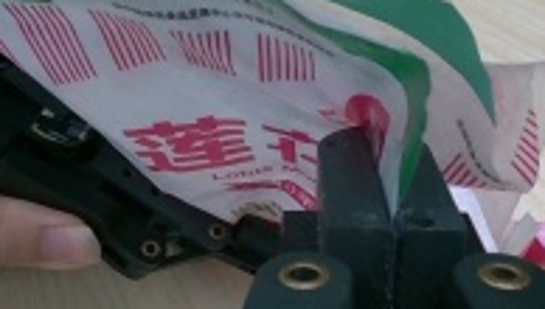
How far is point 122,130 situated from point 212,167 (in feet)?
0.07

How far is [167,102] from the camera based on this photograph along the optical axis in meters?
0.12

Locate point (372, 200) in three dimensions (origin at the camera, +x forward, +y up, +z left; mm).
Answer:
(86, -7, -14)

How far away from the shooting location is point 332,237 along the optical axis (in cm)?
7.9

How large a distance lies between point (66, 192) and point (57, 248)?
0.02m

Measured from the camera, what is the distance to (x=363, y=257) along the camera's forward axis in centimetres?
7.9

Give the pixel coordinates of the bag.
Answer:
(181, 68)

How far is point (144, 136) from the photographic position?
14.3 centimetres

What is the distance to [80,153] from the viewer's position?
18.7 cm

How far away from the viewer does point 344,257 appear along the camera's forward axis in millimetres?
79

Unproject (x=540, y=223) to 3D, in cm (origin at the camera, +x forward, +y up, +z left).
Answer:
(23.9, -2.8, -10.8)

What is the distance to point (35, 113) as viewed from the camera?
18.2 centimetres

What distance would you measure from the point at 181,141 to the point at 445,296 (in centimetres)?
8.4

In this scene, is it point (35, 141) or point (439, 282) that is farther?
point (35, 141)

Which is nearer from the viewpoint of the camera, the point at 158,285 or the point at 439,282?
the point at 439,282

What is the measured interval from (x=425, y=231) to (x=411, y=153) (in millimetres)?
20

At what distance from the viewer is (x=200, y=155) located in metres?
0.14

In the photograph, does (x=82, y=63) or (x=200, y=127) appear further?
(x=200, y=127)
